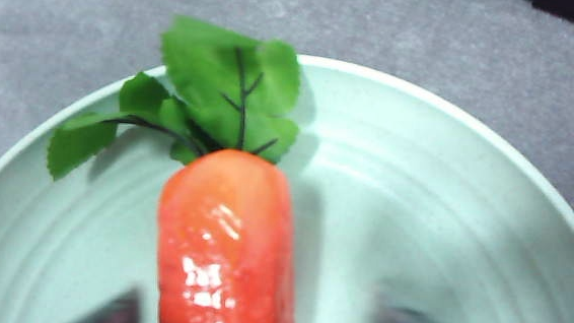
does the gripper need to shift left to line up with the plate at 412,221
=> no
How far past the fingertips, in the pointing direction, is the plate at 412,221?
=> 2.3 centimetres
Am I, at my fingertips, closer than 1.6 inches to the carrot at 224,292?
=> yes
